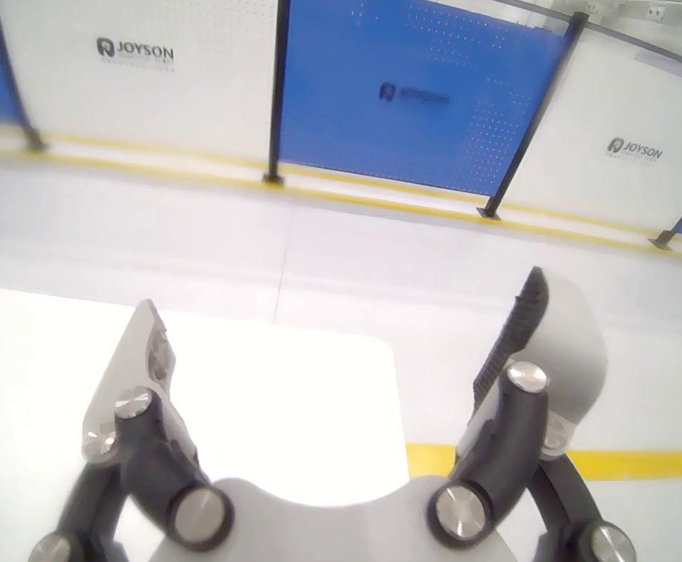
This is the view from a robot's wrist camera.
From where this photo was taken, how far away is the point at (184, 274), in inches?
55.3 inches
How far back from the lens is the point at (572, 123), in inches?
75.9 inches
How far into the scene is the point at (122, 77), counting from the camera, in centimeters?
178.2 centimeters
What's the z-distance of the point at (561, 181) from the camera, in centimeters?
216.5 centimeters
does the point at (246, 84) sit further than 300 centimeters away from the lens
No
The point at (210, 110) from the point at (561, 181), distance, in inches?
86.4 inches
